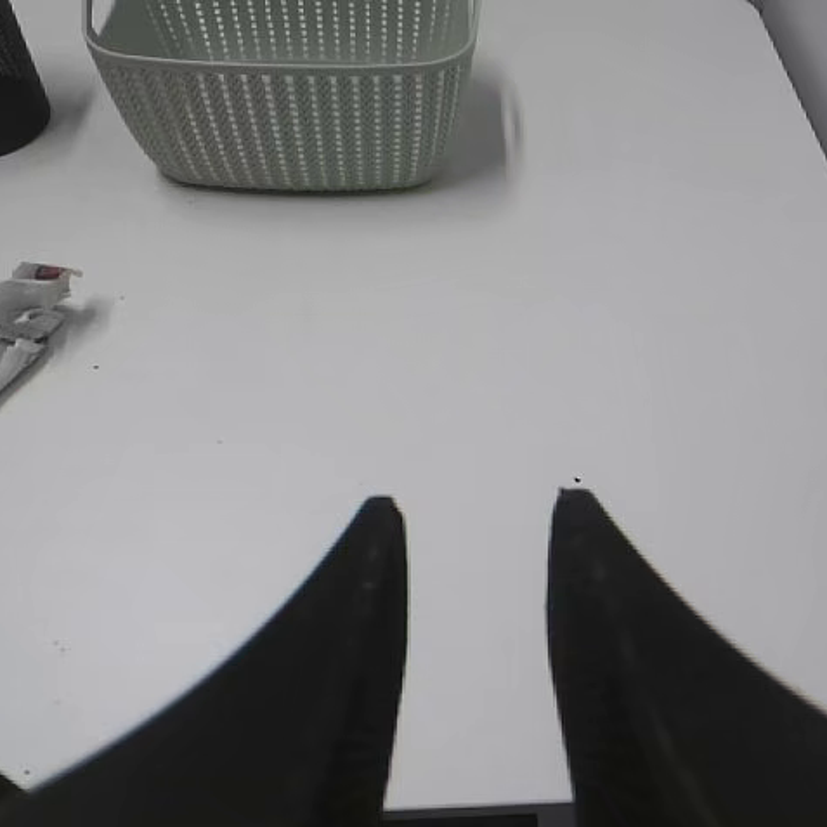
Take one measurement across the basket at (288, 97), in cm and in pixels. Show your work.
Actual size ~ 18.3 cm
Edge pixels: (111, 96), (460, 96)
Apparent size = 460 - 111 = 349 px
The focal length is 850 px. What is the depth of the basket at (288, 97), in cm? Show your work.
Distance from the camera = focal length * actual size / apparent size = 850 * 18.3 / 349 = 44.6 cm
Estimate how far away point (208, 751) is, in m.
0.06
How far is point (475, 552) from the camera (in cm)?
36.2
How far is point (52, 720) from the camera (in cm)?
31.6
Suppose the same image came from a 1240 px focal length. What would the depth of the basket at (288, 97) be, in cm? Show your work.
Distance from the camera = focal length * actual size / apparent size = 1240 * 18.3 / 349 = 65.0 cm
